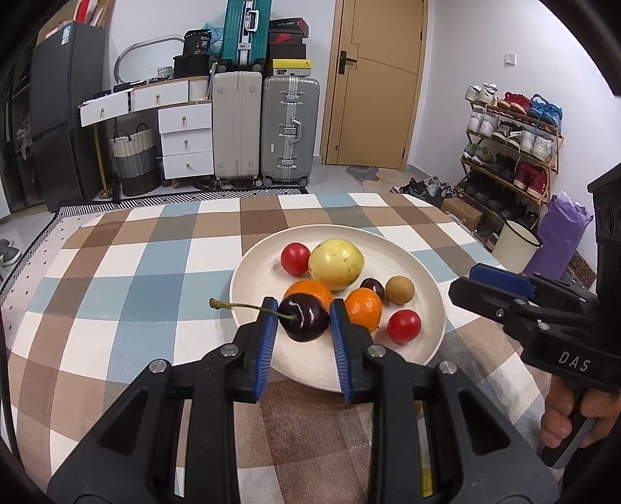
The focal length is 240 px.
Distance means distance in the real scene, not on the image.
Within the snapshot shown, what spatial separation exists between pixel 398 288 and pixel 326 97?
2.184 meters

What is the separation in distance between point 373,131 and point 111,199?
2529 mm

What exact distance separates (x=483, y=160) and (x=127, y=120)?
2849 mm

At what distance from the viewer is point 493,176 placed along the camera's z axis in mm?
1215

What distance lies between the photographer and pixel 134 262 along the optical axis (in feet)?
0.881

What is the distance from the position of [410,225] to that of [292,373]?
0.351 metres

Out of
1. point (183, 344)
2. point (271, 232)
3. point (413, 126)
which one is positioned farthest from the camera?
point (413, 126)

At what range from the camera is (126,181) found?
145.6cm

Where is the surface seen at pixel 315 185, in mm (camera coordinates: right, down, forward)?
(90, -450, 1824)

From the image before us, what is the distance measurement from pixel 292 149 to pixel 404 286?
60.83 inches

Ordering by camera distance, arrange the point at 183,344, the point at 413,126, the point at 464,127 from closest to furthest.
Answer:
the point at 183,344 → the point at 464,127 → the point at 413,126

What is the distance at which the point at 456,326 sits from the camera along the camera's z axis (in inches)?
8.97

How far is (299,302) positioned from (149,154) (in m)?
1.925

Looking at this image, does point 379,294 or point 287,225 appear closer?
point 379,294

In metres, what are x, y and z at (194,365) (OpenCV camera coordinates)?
(-0.038, 0.043, 0.069)

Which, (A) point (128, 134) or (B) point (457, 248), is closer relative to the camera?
(B) point (457, 248)

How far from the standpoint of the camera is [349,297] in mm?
205

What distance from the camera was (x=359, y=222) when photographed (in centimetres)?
40.4

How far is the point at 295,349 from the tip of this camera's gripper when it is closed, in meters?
0.090

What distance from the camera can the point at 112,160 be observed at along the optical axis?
136.4 centimetres

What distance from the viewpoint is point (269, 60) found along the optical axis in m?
1.330

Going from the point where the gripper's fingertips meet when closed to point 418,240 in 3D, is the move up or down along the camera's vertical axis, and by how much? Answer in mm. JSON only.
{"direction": "up", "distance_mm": 39}

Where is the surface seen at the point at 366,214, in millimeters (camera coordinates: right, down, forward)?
(115, -53, 430)

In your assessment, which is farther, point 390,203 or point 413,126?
point 413,126

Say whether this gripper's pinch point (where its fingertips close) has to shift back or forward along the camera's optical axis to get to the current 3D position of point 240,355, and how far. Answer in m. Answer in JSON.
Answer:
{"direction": "back", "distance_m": 0.057}

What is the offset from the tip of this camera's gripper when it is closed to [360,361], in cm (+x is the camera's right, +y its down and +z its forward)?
(1.9, 0.6, -5.8)

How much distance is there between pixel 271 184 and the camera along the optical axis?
1.720 metres
